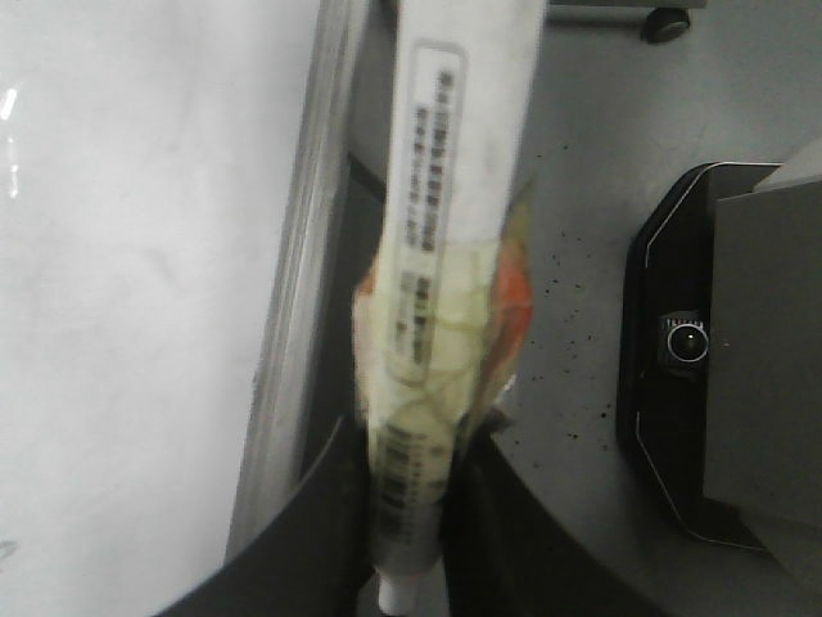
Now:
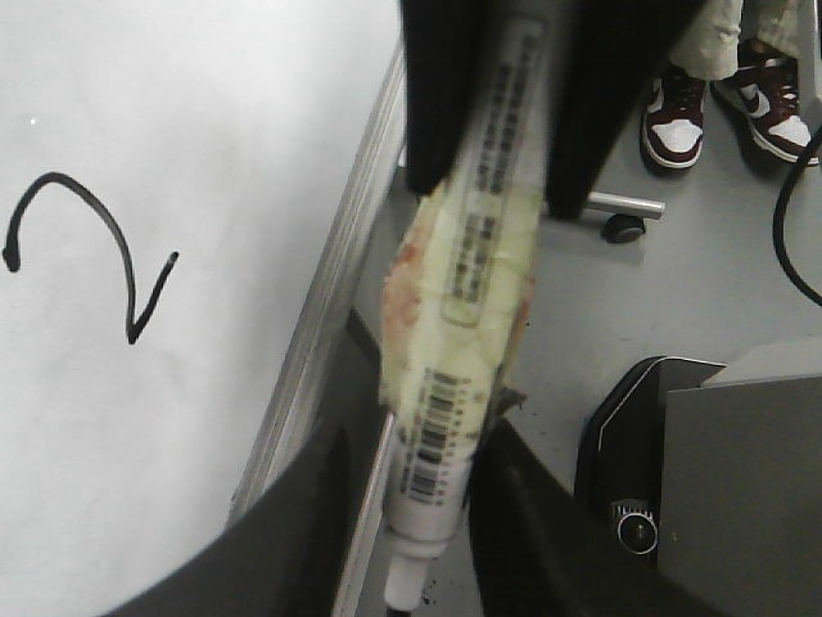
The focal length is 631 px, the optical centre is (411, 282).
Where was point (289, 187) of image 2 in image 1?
[250, 40]
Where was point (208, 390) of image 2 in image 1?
[204, 280]
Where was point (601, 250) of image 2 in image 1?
[641, 53]
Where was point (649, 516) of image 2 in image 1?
[699, 325]
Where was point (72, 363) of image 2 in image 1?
[50, 273]
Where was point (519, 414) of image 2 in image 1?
[562, 242]
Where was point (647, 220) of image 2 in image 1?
[692, 11]
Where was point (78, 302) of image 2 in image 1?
[39, 209]
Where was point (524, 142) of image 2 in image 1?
moved
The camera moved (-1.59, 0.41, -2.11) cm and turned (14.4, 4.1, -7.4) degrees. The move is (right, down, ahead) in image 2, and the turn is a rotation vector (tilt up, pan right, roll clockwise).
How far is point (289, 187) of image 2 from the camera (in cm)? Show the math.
In image 1: (250, 40)
Lens distortion: small
Corrected for the turn = (250, 40) rotated by (-14.4, -4.1, 7.4) degrees = (234, 186)
Disparity in x = 234 - 289 = -55 px
Pixels from centre = 234 - 411 = -177 px
Depth = (focal length * move right - pixels from centre * move ahead) / disparity = (631 * (-1.59) - (-177) * (-2.11)) / (-55) = (-1003.29 - 373.47) / (-55) = -1376.76 / (-55) = 25.0 cm
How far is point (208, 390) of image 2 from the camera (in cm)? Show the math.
In image 1: (204, 280)
Lens distortion: small
Corrected for the turn = (204, 280) rotated by (-14.4, -4.1, 7.4) degrees = (138, 412)
Disparity in x = 138 - 208 = -70 px
Pixels from centre = 138 - 411 = -273 px
Depth = (focal length * move right - pixels from centre * move ahead) / disparity = (631 * (-1.59) - (-273) * (-2.11)) / (-70) = (-1003.29 - 576.03) / (-70) = -1579.32 / (-70) = 22.6 cm
